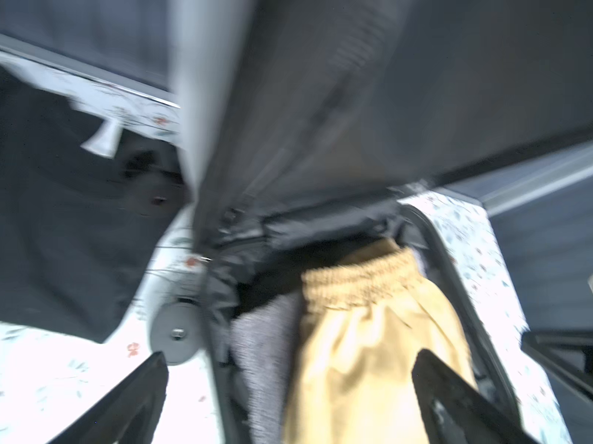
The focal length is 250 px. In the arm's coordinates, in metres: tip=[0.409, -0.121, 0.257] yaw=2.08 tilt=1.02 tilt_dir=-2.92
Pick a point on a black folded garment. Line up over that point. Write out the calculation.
Black folded garment: at (30, 211)
Where the gripper would land: (214, 365)
Offset right in the image ≈ -0.189 m
Offset up in the image ≈ 0.131 m
Image right, in the arm's axes = (cos(yaw), sin(yaw)) = (cos(2.08), sin(2.08)) = (-0.487, 0.873)
Image up, in the arm's axes = (-sin(yaw), cos(yaw)) = (-0.873, -0.487)
Move = offset right * image right + offset up * image up = -0.189 * (-0.487, 0.873) + 0.131 * (-0.873, -0.487) = (-0.022, -0.229) m
Target = tip + move = (0.409, -0.121) + (-0.022, -0.229) = (0.387, -0.350) m
Distance to move = sqrt((-0.022)^2 + (-0.229)^2) = 0.230 m
Lined up before moving (within 0.02 m)? 0.230 >= 0.02, so no
